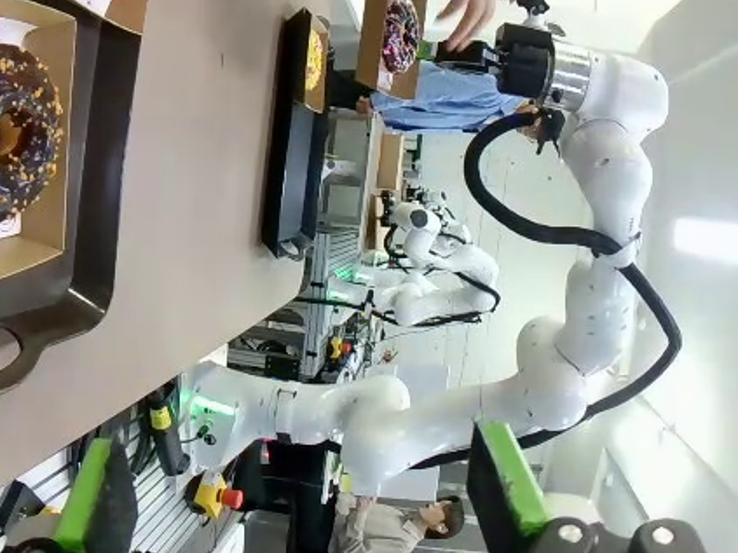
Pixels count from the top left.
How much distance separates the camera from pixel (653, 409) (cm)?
366.8 cm.
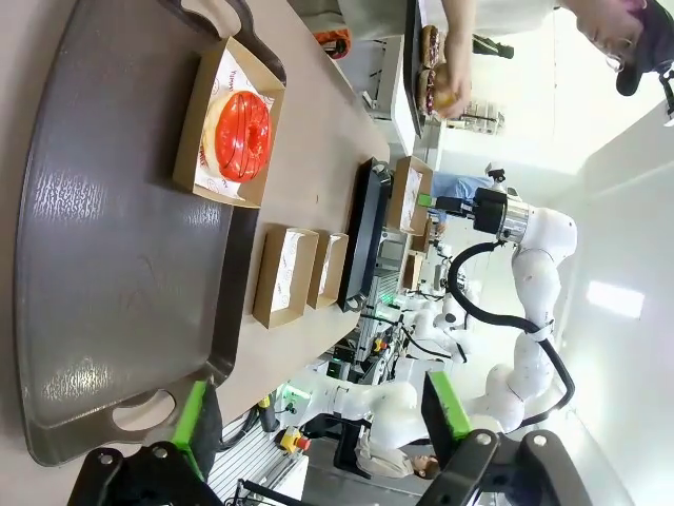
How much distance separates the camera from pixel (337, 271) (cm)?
84.3 cm.
